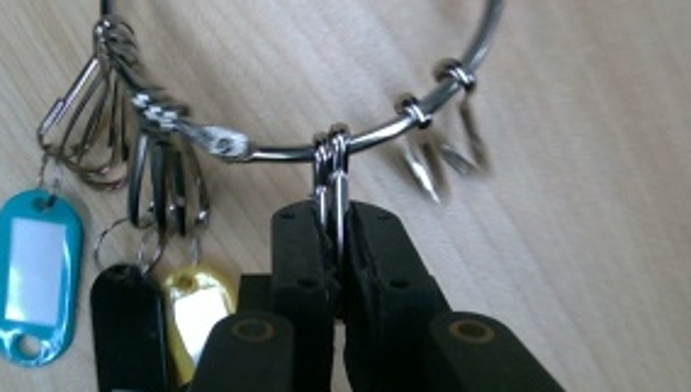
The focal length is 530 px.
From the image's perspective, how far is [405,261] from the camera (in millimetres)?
85

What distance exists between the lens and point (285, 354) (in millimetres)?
66

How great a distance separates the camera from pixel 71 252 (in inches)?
5.08

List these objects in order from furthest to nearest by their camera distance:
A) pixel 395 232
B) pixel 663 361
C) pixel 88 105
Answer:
pixel 663 361 → pixel 88 105 → pixel 395 232

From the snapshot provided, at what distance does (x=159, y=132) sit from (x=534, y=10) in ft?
0.325

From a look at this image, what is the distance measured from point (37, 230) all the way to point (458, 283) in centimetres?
11.1

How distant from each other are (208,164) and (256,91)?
23 millimetres

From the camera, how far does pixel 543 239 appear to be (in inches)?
5.73

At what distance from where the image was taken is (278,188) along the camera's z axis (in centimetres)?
13.7

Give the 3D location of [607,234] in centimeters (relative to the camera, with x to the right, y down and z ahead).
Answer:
(6.8, 1.0, 14.7)

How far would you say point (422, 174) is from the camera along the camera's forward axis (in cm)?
14.1

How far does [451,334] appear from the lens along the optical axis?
0.237ft

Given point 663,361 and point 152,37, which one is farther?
point 663,361

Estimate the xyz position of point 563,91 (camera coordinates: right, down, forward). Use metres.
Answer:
(0.055, -0.027, 0.143)

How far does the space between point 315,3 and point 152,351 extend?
0.098m

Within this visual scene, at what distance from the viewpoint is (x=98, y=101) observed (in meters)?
0.130

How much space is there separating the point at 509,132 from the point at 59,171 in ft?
0.384

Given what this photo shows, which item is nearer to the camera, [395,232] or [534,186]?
[395,232]

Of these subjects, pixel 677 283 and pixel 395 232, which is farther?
pixel 677 283

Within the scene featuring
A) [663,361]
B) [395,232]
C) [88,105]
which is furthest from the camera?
[663,361]

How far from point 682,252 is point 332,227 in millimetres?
101

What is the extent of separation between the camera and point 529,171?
5.65 inches

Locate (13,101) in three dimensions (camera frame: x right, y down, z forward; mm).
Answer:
(-86, -25, 128)
